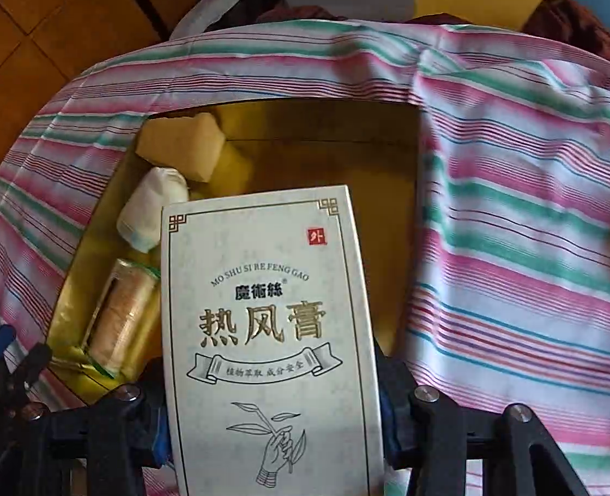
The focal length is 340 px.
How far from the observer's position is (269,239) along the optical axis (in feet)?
0.266

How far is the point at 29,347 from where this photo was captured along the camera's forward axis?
290 millimetres

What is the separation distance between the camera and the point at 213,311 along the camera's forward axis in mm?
76

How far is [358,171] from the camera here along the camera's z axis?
27.2 centimetres

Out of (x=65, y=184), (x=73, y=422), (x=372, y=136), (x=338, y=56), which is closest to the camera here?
(x=73, y=422)

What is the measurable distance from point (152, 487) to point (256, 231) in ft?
0.838

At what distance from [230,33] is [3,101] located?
0.687m

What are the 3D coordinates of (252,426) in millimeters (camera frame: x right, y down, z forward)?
(-11, 42, 69)

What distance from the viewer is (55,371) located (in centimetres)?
20.9

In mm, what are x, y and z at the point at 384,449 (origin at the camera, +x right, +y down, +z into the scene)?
(20, 49, 69)

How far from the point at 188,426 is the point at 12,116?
97.5cm

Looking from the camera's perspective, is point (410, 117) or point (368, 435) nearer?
point (368, 435)

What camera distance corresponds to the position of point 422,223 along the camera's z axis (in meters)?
0.226

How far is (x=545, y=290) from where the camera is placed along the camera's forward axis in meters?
0.197

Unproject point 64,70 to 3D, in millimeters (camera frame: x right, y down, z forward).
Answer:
(-680, -513, 676)

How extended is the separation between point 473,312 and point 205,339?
192mm

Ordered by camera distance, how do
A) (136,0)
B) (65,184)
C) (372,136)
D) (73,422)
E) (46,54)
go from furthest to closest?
(136,0) → (46,54) → (65,184) → (372,136) → (73,422)

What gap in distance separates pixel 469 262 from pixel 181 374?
8.30 inches

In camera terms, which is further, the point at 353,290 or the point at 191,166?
the point at 191,166

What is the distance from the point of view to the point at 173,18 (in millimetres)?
928

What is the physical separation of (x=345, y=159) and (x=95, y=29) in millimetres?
986

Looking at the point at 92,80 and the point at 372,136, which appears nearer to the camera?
the point at 372,136

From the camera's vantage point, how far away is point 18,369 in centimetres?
16.3
